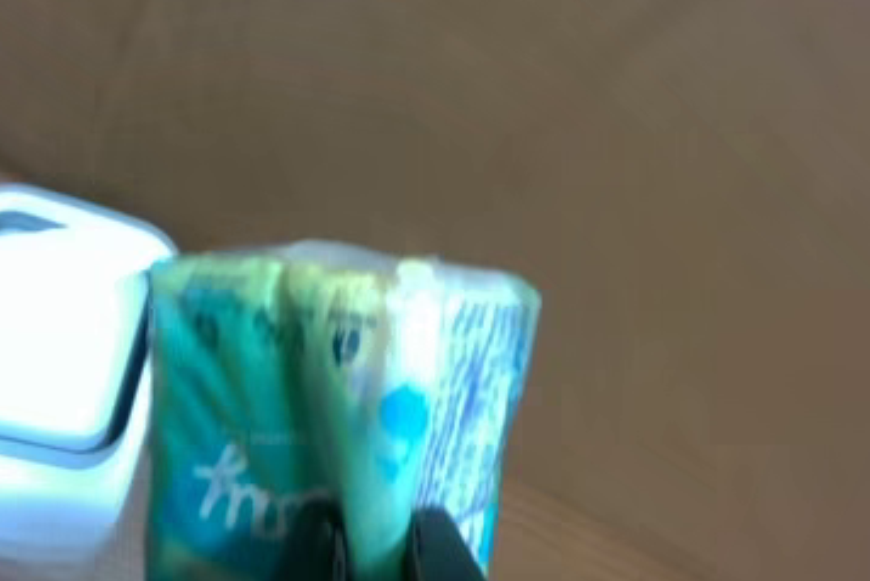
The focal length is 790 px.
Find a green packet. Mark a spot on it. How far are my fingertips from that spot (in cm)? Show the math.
Where the fingertips would meet: at (397, 546), depth ≈ 9.5 cm
Green packet: at (339, 348), depth ≈ 8.9 cm
Ahead = object depth − fingertip depth = 8.9 − 9.5 = -0.6 cm
Right of the fingertips ≈ -0.7 cm
Down from the fingertips ≈ -2.4 cm
Total distance = √(ahead² + right² + down²) = √((-0.6)² + (-0.7)² + (-2.4)²) = 2.6 cm
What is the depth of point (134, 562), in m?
0.336
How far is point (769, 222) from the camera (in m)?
0.285
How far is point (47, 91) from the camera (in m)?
0.349
